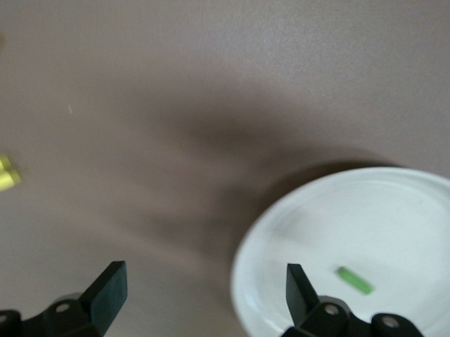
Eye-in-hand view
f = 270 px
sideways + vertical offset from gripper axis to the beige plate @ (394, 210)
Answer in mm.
Right by 137 millimetres, then up by 24 millimetres.
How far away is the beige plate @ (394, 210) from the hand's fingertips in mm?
Approximately 144 millimetres.
